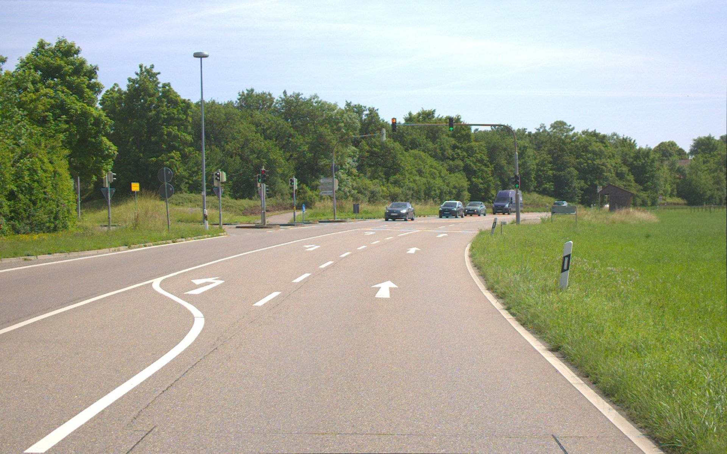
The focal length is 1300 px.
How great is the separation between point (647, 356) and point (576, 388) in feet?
2.84

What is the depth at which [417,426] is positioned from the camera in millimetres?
9001

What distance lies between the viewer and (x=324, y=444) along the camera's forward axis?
849 cm

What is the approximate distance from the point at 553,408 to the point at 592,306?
7.37 metres

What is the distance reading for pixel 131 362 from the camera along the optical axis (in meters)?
12.4

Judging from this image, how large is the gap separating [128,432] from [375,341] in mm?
6273

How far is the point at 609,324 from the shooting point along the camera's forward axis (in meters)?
14.3

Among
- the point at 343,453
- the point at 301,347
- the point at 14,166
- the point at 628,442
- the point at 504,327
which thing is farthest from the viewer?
the point at 14,166

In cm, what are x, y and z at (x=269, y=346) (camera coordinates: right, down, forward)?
(-100, 133, 1403)

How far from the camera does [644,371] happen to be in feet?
34.7

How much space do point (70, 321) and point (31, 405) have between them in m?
6.77

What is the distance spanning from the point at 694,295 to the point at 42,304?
32.3 ft

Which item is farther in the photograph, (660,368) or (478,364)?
(478,364)

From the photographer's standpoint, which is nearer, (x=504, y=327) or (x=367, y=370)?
(x=367, y=370)

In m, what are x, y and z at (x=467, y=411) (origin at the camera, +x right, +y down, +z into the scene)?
(0.81, 1.42, 9.80)

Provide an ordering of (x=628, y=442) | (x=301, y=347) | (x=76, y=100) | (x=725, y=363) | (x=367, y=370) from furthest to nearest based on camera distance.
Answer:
1. (x=76, y=100)
2. (x=301, y=347)
3. (x=367, y=370)
4. (x=725, y=363)
5. (x=628, y=442)

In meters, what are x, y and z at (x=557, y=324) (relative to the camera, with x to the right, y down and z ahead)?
(2.33, 1.20, 15.36)

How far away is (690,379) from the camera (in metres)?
9.71

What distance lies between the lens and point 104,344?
13.9 meters

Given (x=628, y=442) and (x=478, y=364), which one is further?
(x=478, y=364)

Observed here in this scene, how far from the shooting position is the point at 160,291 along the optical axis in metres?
22.2

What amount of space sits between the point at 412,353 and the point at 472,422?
419cm

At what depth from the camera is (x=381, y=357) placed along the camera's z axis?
1318 centimetres
